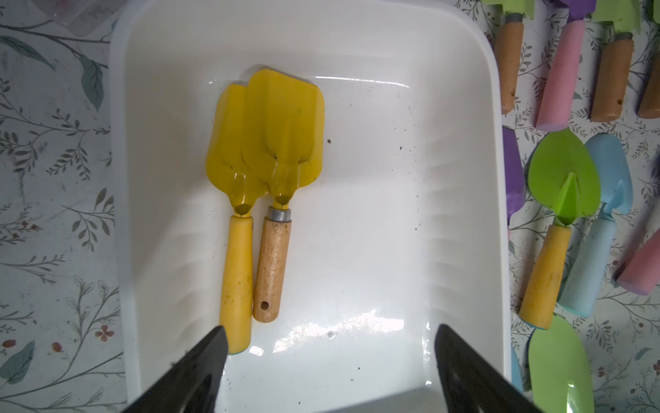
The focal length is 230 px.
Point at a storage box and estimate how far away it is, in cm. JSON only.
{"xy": [356, 251], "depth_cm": 21.7}
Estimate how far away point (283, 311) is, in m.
0.204
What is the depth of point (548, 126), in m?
0.245
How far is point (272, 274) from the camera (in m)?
0.176
